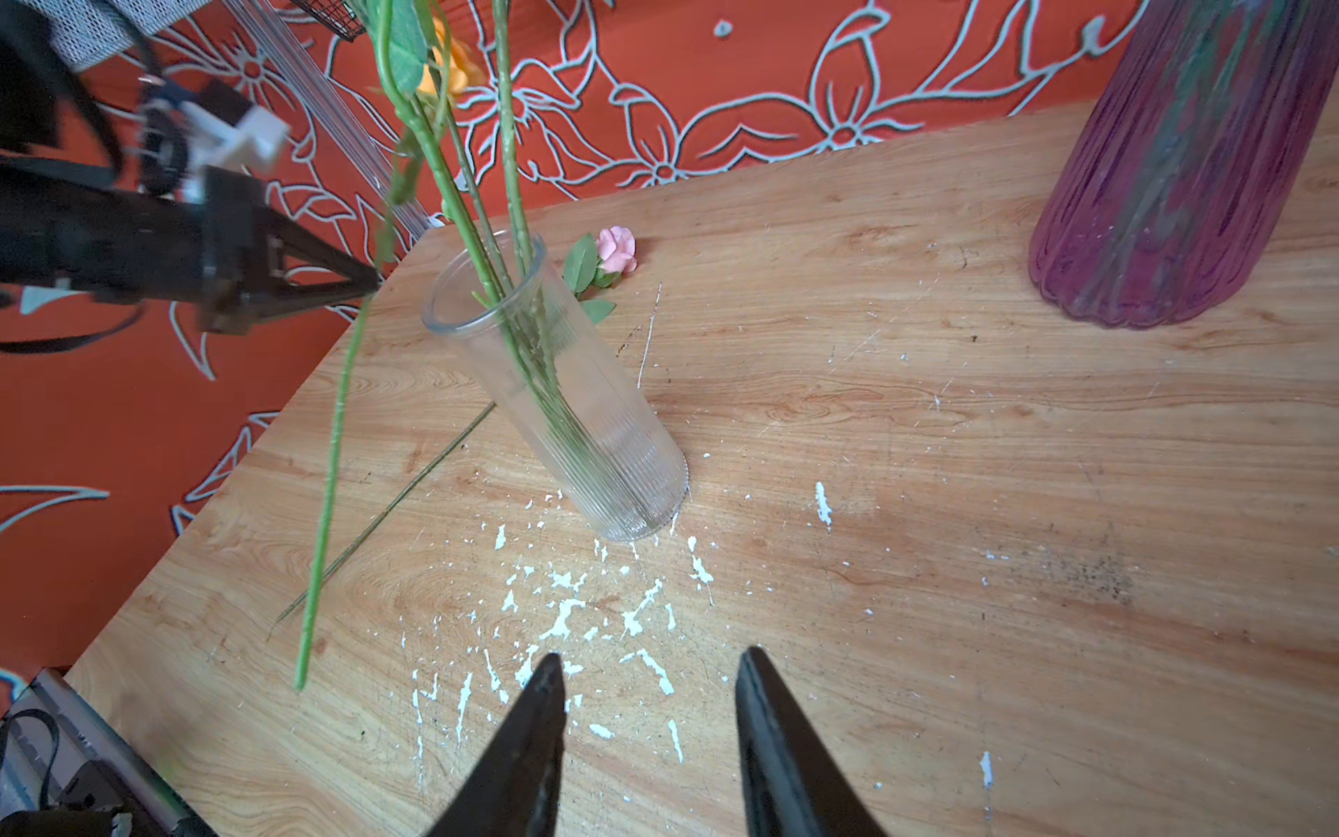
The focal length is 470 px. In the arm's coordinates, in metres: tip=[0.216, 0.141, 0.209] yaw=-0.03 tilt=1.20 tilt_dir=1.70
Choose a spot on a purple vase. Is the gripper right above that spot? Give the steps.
Purple vase: at (1160, 216)
Spot straight below the gripper: (797, 763)
Error right in the image ≈ 0.248 m
Error up in the image ≈ 0.212 m
Image right, in the arm's axes = (cos(yaw), sin(yaw)) = (cos(-0.03), sin(-0.03)) = (1.000, -0.030)
Image up, in the arm's axes = (-sin(yaw), cos(yaw)) = (0.030, 1.000)
Move = error right × image right + error up × image up = 0.248 × (1.000, -0.030) + 0.212 × (0.030, 1.000) = (0.254, 0.205) m
Target = tip + move = (0.216, 0.141) + (0.254, 0.205) = (0.470, 0.346) m
Distance to move = √(0.254² + 0.205²) = 0.326 m
Lined up (within 0.02 m)? 0.326 ≥ 0.02, so no
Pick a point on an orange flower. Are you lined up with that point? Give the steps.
Orange flower: at (457, 71)
Spot straight below the gripper: (797, 763)
Error right in the image ≈ -0.050 m
Error up in the image ≈ 0.184 m
Image right, in the arm's axes = (cos(yaw), sin(yaw)) = (cos(-0.03), sin(-0.03)) = (1.000, -0.030)
Image up, in the arm's axes = (-sin(yaw), cos(yaw)) = (0.030, 1.000)
Move = error right × image right + error up × image up = -0.050 × (1.000, -0.030) + 0.184 × (0.030, 1.000) = (-0.044, 0.185) m
Target = tip + move = (0.216, 0.141) + (-0.044, 0.185) = (0.172, 0.326) m
Distance to move = √((-0.044)² + 0.185²) = 0.190 m
Lined up (within 0.02 m)? 0.190 ≥ 0.02, so no
